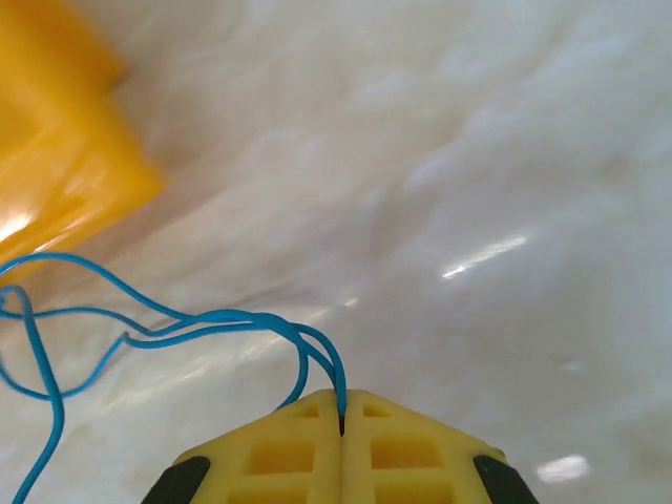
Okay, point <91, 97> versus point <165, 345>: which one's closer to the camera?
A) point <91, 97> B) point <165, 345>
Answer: A
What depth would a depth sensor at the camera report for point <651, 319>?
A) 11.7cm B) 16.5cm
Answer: A
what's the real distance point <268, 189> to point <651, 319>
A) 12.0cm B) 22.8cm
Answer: A
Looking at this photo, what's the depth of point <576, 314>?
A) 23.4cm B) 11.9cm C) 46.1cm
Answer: B
